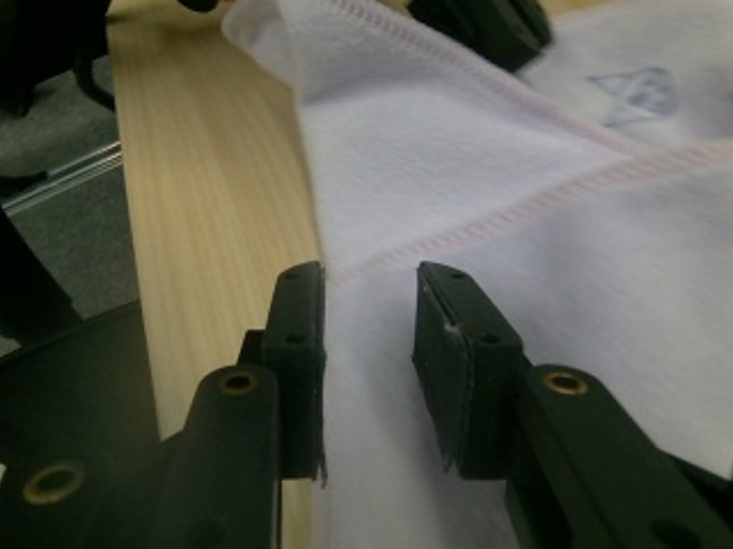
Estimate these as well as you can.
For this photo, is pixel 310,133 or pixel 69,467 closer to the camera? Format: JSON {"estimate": "pixel 69,467"}
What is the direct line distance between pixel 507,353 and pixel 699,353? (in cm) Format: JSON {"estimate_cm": 6.2}
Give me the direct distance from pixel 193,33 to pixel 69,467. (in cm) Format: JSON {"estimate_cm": 23.8}
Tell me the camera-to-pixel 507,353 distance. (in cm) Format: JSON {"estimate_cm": 7.5}
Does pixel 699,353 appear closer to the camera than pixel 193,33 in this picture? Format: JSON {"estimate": true}
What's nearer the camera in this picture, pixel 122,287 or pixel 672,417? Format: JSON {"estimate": "pixel 672,417"}
